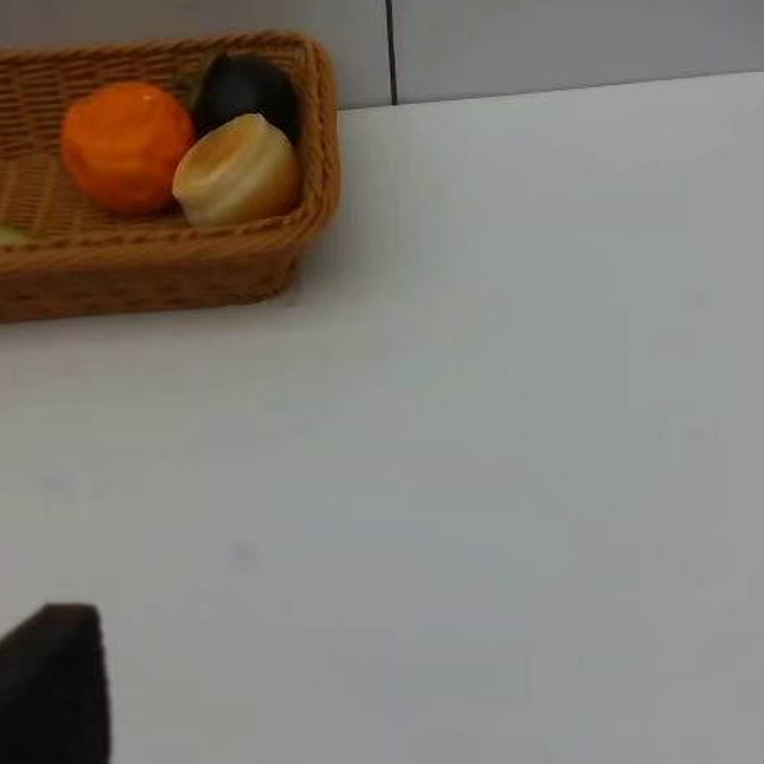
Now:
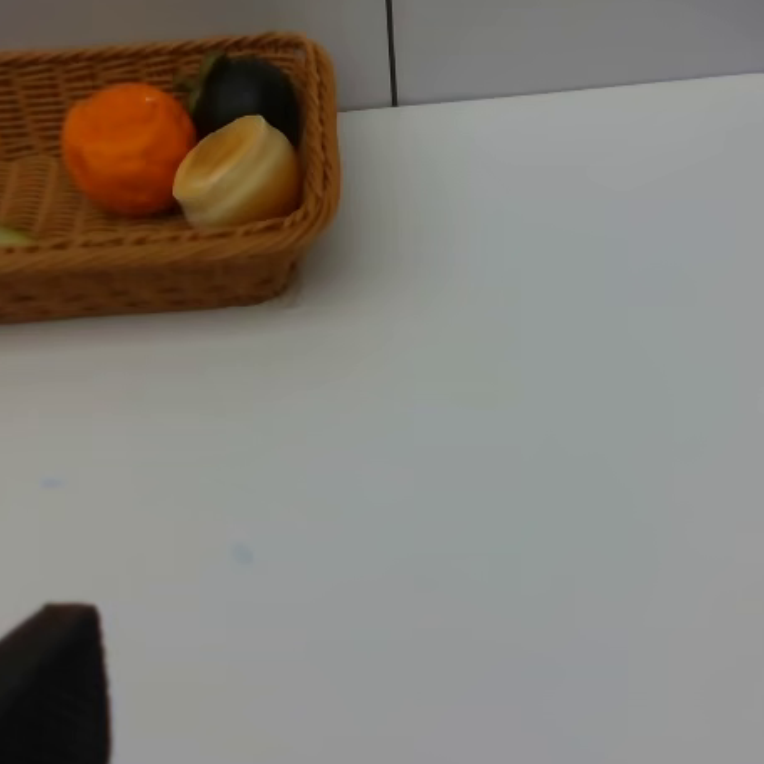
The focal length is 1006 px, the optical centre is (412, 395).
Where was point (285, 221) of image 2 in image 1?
[285, 220]
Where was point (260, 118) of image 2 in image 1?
[259, 116]
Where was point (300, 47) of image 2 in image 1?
[300, 46]
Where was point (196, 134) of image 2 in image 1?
[196, 133]
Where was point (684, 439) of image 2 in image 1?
[684, 439]
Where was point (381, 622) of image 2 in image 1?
[380, 622]
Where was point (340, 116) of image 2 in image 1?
[340, 114]
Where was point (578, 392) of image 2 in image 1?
[578, 392]
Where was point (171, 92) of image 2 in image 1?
[170, 91]
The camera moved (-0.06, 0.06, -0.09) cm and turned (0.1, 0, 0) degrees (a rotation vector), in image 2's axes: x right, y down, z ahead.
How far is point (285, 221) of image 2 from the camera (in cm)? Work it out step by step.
Match in image 1: (285, 220)
Lens distortion: small
With the camera's turn undone = (285, 220) rotated by (-0.1, 0, 0) degrees = (285, 222)
Parallax in y = 222 - 221 = 1 px, too small to triangulate
Depth by eye ≈ 48.6 cm
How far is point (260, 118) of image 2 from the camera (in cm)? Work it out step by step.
Match in image 1: (259, 116)
Lens distortion: small
With the camera's turn undone = (259, 116) rotated by (-0.1, 0, 0) degrees = (259, 118)
Parallax in x = 259 - 260 = -1 px, too small to triangulate
Depth by eye ≈ 52.6 cm
